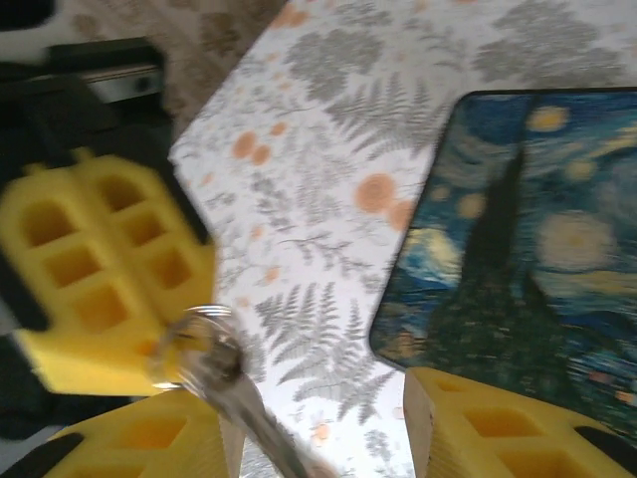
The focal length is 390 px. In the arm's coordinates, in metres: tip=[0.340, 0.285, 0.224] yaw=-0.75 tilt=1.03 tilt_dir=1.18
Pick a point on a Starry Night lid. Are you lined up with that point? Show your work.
Starry Night lid: at (510, 294)
Where the gripper would land if lowered straight down: (486, 419)
Offset right in the image ≈ 0.038 m
Offset up in the image ≈ 0.052 m
Image right, in the arm's axes = (cos(yaw), sin(yaw)) = (cos(-0.75), sin(-0.75)) = (0.732, -0.682)
Image up, in the arm's axes = (-sin(yaw), cos(yaw)) = (0.682, 0.732)
Move = offset right · image right + offset up · image up = 0.038 · (0.732, -0.682) + 0.052 · (0.682, 0.732) = (0.063, 0.012) m
New position = tip + move = (0.340, 0.285) + (0.063, 0.012) = (0.403, 0.297) m
Distance to move = √(0.063² + 0.012²) = 0.064 m
Lined up (within 0.02 m)? 0.064 ≥ 0.02, so no
